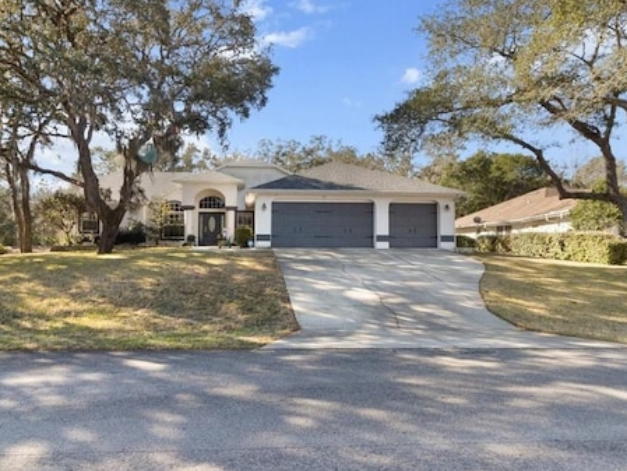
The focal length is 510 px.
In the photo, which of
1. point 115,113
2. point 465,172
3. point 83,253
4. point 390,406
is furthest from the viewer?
point 465,172

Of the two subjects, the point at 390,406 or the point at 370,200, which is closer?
the point at 390,406

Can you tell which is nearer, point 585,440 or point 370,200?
point 585,440

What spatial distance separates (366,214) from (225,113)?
7.82m

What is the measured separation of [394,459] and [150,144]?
17.0m

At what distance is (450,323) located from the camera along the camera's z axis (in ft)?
35.7

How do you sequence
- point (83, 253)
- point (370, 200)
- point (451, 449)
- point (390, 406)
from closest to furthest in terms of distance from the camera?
1. point (451, 449)
2. point (390, 406)
3. point (83, 253)
4. point (370, 200)

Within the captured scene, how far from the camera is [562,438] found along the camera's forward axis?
419cm

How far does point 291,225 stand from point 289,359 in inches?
615

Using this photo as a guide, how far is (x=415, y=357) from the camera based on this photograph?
24.1 feet

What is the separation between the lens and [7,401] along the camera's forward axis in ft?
15.4

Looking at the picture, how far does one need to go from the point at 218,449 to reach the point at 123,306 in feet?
27.3

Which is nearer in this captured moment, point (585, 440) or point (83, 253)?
point (585, 440)

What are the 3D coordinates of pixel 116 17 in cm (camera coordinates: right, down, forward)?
(-585, -647, 1487)

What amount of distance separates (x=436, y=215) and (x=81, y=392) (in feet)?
65.9

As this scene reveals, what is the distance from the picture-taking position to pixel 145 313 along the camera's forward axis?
1076cm

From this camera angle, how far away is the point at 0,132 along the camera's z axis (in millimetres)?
19172

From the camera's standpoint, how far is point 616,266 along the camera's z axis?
20.8 meters

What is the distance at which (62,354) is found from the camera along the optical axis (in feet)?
23.4

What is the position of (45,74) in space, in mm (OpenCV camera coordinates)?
(-7198, -4316, 13224)

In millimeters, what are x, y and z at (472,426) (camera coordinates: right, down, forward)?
(1310, 1593, 4372)

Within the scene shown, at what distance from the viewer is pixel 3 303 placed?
430 inches

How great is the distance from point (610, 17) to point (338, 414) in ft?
47.0
